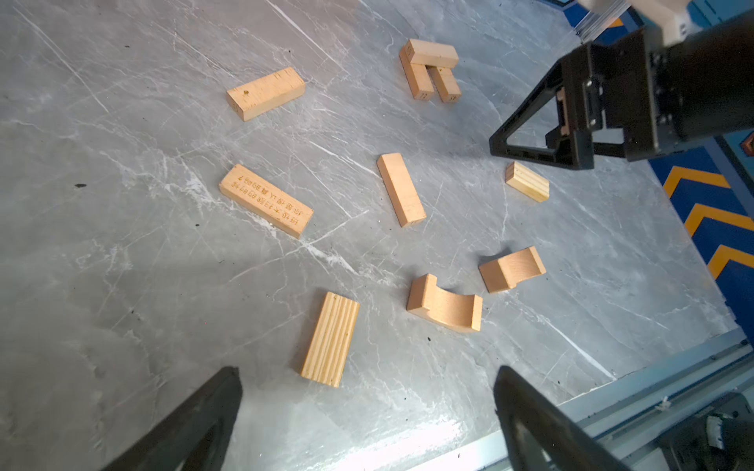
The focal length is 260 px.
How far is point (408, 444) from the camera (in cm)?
21.0
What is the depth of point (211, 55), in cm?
27.1
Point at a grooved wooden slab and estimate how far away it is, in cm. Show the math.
Location: (333, 332)
Edge pixels: (314, 333), (349, 345)
Span in pixels = √((349 − 314)² + (345 − 333)²) = 37 px
Physical span ≈ 2.8 cm
Distance from the camera = focal length × physical span / span in pixels = 260 × 2.8 / 37 = 19.7 cm
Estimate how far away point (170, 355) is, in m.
0.180
